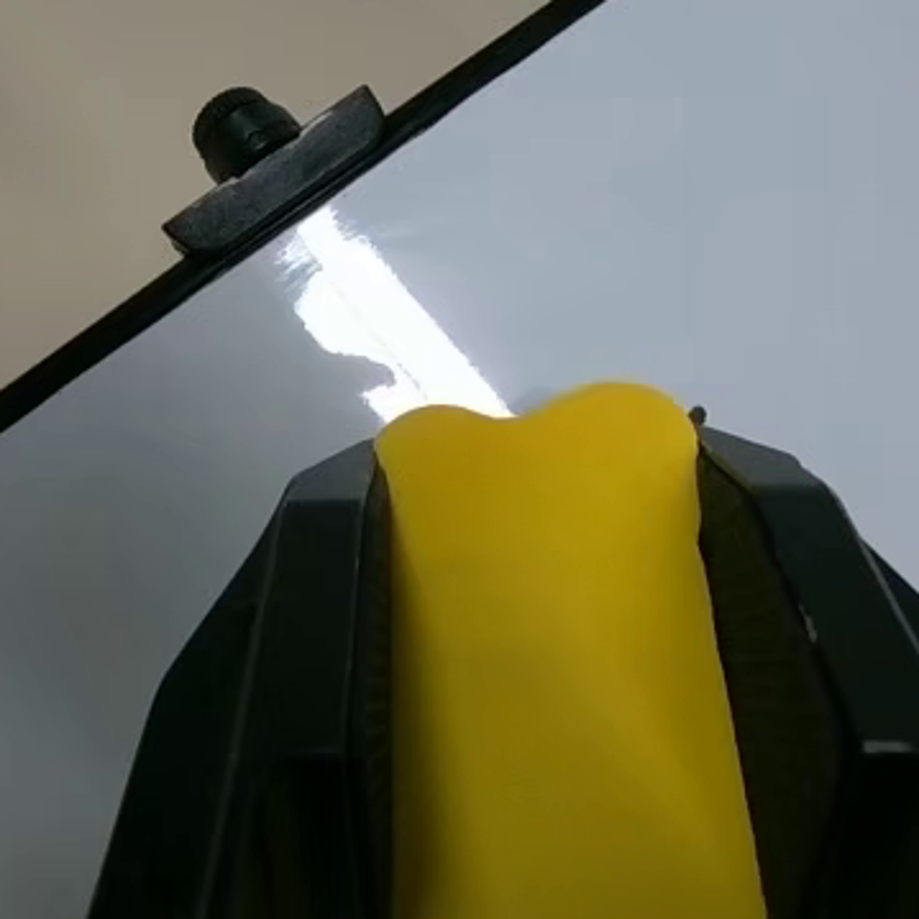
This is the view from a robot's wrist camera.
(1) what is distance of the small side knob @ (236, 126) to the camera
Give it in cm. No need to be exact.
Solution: Close to 13 centimetres.
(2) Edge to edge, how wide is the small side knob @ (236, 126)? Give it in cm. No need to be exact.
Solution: About 1 centimetre across.
